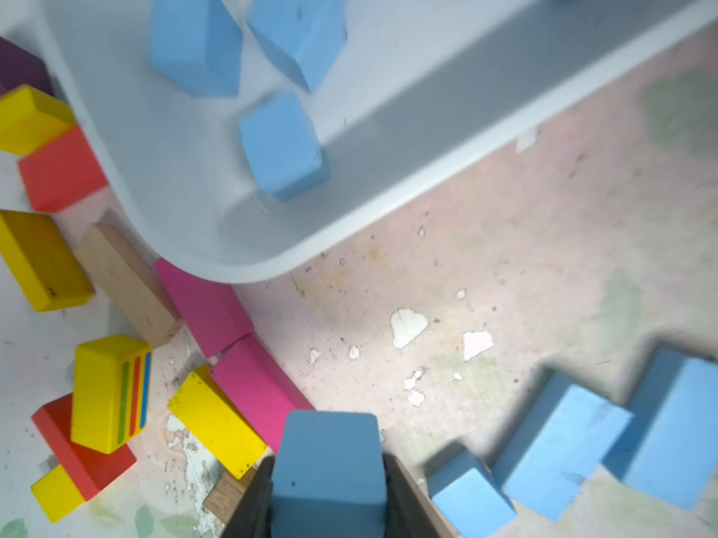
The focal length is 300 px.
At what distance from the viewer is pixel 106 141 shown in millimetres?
113

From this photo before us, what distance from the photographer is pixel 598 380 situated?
6.35 inches

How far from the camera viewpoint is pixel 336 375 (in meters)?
0.171

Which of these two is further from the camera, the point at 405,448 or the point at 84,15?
the point at 405,448

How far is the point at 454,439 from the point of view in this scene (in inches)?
6.61

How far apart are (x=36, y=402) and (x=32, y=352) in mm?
36

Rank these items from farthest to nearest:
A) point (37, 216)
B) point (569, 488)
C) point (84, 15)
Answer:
point (37, 216), point (569, 488), point (84, 15)

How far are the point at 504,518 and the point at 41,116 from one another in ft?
1.062

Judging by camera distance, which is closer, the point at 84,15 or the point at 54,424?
the point at 84,15

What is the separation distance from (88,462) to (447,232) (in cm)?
24.8

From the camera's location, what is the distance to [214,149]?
16.9 cm

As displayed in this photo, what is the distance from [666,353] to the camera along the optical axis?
0.503ft

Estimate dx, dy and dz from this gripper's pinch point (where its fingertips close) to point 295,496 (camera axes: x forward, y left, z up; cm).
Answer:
(-2.2, 0.5, 0.4)

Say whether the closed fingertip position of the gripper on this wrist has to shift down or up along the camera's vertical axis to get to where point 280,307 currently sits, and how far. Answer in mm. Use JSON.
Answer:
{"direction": "up", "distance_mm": 35}

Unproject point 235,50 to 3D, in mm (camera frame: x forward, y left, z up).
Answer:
(157, 65, 105)

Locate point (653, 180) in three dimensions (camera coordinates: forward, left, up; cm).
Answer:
(15.5, -13.2, 3.7)

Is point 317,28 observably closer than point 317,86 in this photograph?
Yes

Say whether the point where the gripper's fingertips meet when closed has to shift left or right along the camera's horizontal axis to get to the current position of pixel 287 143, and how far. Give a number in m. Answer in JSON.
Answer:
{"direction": "left", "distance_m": 0.023}

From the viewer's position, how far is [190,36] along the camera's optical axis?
0.443ft

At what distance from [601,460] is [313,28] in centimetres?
23.3

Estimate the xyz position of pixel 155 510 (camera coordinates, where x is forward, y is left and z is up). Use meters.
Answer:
(0.186, 0.142, -0.158)

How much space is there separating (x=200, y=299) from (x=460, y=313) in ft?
0.474

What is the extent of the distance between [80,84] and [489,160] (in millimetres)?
181

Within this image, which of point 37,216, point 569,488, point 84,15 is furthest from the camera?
point 37,216

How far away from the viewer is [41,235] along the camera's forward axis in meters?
0.172

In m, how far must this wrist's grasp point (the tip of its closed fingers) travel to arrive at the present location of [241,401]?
0.093

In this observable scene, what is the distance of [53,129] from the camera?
0.166 m
